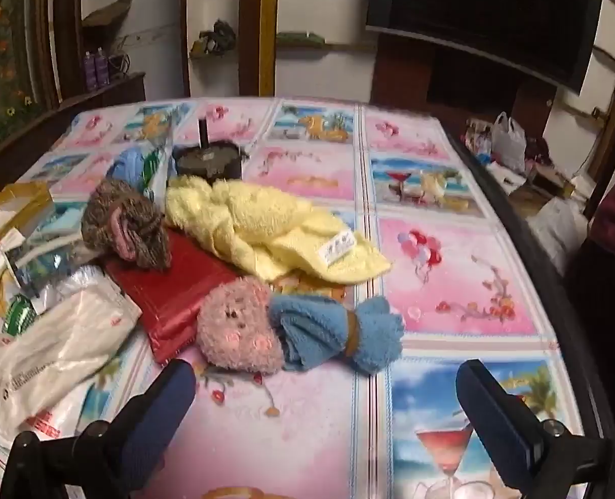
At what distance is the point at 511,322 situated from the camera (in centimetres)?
19.2

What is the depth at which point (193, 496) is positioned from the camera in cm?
10.8

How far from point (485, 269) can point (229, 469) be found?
24.0cm

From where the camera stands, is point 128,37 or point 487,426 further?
point 128,37

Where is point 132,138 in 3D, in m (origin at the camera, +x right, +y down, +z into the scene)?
(-0.293, -0.188, 0.440)

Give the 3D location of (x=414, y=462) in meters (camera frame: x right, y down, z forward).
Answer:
(0.053, 0.108, 0.125)

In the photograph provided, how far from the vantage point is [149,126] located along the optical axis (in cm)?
46.3

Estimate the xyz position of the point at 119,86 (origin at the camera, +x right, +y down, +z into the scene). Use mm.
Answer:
(-959, -841, 1212)

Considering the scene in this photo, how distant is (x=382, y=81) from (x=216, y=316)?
1.540 meters

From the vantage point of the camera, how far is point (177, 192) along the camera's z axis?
0.734 ft

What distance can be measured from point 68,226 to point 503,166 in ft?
5.717

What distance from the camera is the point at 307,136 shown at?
434 millimetres

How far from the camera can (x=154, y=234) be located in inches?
7.49

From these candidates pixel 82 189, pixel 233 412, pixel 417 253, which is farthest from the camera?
pixel 82 189

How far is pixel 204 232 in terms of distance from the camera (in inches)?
7.97

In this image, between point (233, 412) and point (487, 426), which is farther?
point (233, 412)

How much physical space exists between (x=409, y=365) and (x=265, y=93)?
1.510m

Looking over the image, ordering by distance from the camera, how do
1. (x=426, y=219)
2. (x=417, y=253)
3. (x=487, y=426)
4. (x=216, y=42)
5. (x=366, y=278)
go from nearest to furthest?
(x=487, y=426)
(x=366, y=278)
(x=417, y=253)
(x=426, y=219)
(x=216, y=42)

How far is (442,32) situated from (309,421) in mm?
1518

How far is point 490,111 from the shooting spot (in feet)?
4.442

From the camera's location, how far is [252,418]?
0.476 feet

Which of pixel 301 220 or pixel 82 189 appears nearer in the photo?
pixel 301 220

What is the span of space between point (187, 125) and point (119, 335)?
398 millimetres
